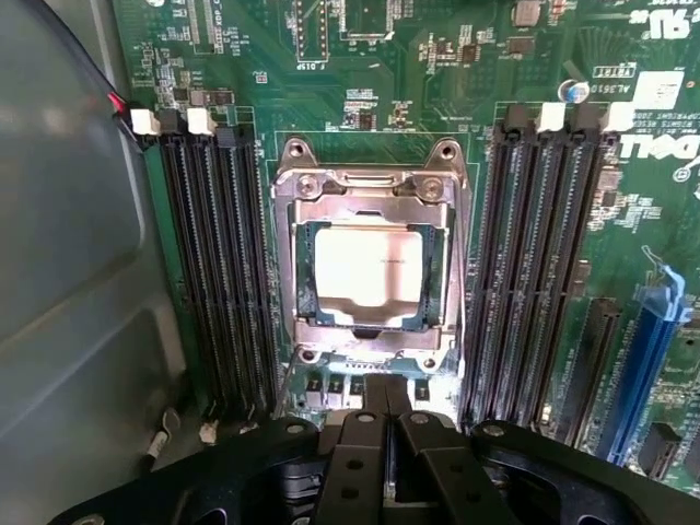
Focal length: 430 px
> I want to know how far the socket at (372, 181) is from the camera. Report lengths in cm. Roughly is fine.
16cm
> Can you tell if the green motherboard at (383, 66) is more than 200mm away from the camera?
no
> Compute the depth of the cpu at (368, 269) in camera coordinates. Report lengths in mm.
174mm
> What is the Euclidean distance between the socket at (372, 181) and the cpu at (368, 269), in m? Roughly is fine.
0.04m
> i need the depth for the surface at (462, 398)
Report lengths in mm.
203mm
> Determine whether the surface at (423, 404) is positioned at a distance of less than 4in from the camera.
no
